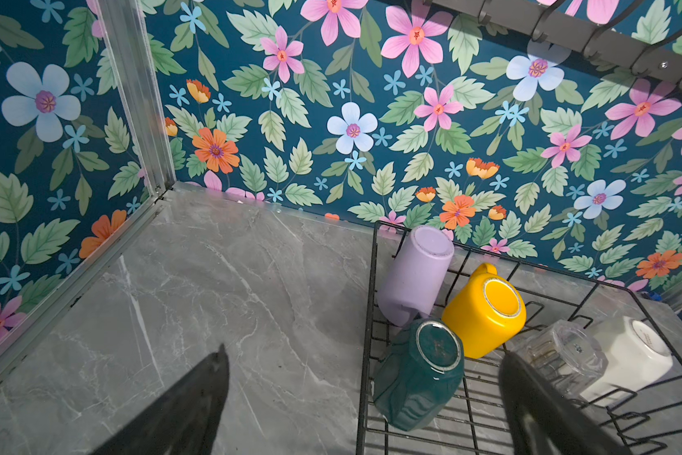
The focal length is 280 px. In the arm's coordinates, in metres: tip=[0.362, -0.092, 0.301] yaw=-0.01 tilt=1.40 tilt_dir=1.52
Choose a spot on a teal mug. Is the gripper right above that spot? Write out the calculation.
Teal mug: pixel (416, 372)
Going straight down, the gripper lands: below the image
Offset right in the image ≈ 0.095 m
Offset up in the image ≈ 0.079 m
Image right, in the arm's axes = (cos(yaw), sin(yaw)) = (cos(-0.01), sin(-0.01)) = (1.000, -0.010)
Image up, in the arm's axes = (-sin(yaw), cos(yaw)) = (0.010, 1.000)
Move = offset right · image right + offset up · image up = 0.095 · (1.000, -0.010) + 0.079 · (0.010, 1.000) = (0.096, 0.078) m
Target = tip + move = (0.362, -0.092) + (0.096, 0.078) = (0.458, -0.014) m
Length of the move = √(0.096² + 0.078²) = 0.124 m
Lined up (within 0.02 m)? 0.124 ≥ 0.02, so no
